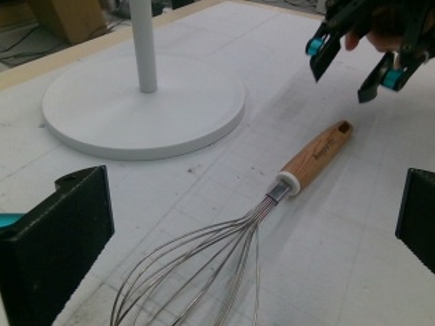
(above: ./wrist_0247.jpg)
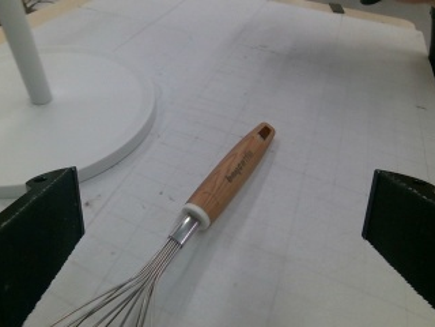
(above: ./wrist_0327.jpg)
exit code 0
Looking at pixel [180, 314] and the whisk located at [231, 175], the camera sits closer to pixel [180, 314].
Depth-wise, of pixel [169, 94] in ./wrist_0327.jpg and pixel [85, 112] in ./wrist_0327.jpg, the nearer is pixel [85, 112] in ./wrist_0327.jpg.
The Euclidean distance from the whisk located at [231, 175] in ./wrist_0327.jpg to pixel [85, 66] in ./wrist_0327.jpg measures 21 centimetres.
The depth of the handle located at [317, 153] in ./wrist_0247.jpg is 24 centimetres.
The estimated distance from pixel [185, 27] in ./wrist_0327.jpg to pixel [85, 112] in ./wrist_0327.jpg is 24 centimetres.
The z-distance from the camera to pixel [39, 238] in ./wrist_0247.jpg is 6 centimetres.
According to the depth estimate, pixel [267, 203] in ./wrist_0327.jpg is 22 centimetres from the camera.
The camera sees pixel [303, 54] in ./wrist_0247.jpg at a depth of 45 centimetres.
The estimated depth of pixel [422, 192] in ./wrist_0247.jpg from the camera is 9 centimetres.
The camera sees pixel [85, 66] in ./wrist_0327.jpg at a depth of 30 centimetres.
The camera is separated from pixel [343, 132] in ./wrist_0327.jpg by 29 centimetres.
